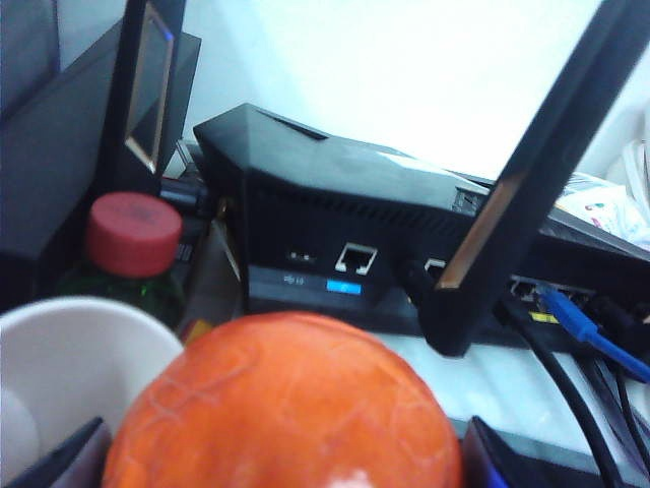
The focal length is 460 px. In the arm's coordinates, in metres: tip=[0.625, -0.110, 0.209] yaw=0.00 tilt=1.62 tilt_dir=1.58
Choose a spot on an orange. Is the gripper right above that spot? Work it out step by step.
Orange: pixel (284, 407)
Where the gripper would land: (287, 422)
Offset right in the image ≈ -0.003 m
Offset up in the image ≈ -0.012 m (measured parallel to the ground, though from here the point appears above the landing spot)
Image right, in the arm's axes = (cos(yaw), sin(yaw)) = (cos(0.00), sin(0.00)) = (1.000, 0.000)
Image up, in the arm's axes = (-sin(yaw), cos(yaw)) = (0.000, 1.000)
Move = offset right · image right + offset up · image up = -0.003 · (1.000, 0.000) + (-0.012) · (0.000, 1.000) = (-0.003, -0.012) m
Goal = tip + move = (0.625, -0.110) + (-0.003, -0.012) = (0.622, -0.122) m
Distance to move = √((-0.003)² + (-0.012)²) = 0.012 m
Lined up (within 0.02 m)? 0.012 < 0.02, so yes
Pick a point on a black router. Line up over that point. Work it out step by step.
Black router: pixel (345, 223)
Where the gripper would land: (287, 422)
Offset right in the image ≈ 0.013 m
Offset up in the image ≈ 0.098 m
Image right, in the arm's axes = (cos(yaw), sin(yaw)) = (cos(0.00), sin(0.00)) = (1.000, 0.000)
Image up, in the arm's axes = (-sin(yaw), cos(yaw)) = (0.000, 1.000)
Move = offset right · image right + offset up · image up = 0.013 · (1.000, 0.000) + 0.098 · (0.000, 1.000) = (0.013, 0.098) m
Goal = tip + move = (0.625, -0.110) + (0.013, 0.098) = (0.638, -0.012) m
Distance to move = √(0.013² + 0.098²) = 0.099 m
Lined up to begin with (within 0.02 m)? 0.099 ≥ 0.02, so no
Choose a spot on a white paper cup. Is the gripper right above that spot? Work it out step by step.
White paper cup: pixel (61, 357)
Where the gripper would land: (287, 422)
Offset right in the image ≈ -0.060 m
Offset up in the image ≈ 0.025 m
Image right, in the arm's axes = (cos(yaw), sin(yaw)) = (cos(0.00), sin(0.00)) = (1.000, 0.000)
Image up, in the arm's axes = (-sin(yaw), cos(yaw)) = (0.000, 1.000)
Move = offset right · image right + offset up · image up = -0.060 · (1.000, 0.000) + 0.025 · (0.000, 1.000) = (-0.060, 0.025) m
Goal = tip + move = (0.625, -0.110) + (-0.060, 0.025) = (0.565, -0.085) m
Distance to move = √((-0.060)² + 0.025²) = 0.065 m
Lined up (within 0.02 m)? 0.065 ≥ 0.02, so no
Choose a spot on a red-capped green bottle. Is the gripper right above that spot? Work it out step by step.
Red-capped green bottle: pixel (132, 239)
Where the gripper would land: (287, 422)
Offset right in the image ≈ -0.056 m
Offset up in the image ≈ 0.061 m
Image right, in the arm's axes = (cos(yaw), sin(yaw)) = (cos(0.00), sin(0.00)) = (1.000, 0.000)
Image up, in the arm's axes = (-sin(yaw), cos(yaw)) = (0.000, 1.000)
Move = offset right · image right + offset up · image up = -0.056 · (1.000, 0.000) + 0.061 · (0.000, 1.000) = (-0.056, 0.061) m
Goal = tip + move = (0.625, -0.110) + (-0.056, 0.061) = (0.569, -0.049) m
Distance to move = √((-0.056)² + 0.061²) = 0.083 m
Lined up (within 0.02 m)? 0.083 ≥ 0.02, so no
